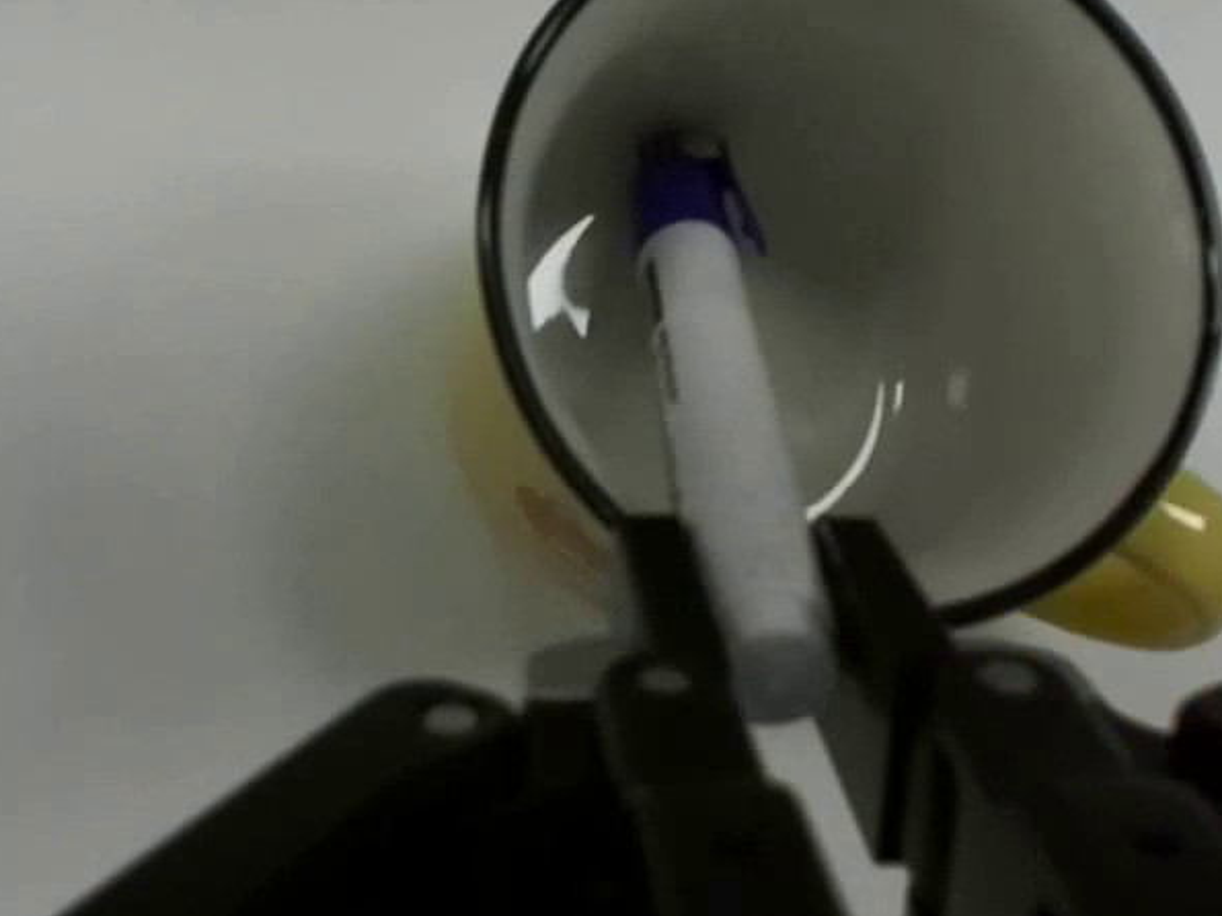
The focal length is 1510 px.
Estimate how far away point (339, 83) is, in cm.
26.4
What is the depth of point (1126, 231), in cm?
19.3
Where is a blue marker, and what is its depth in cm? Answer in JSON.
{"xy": [732, 409], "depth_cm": 17.8}
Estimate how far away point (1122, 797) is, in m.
0.104
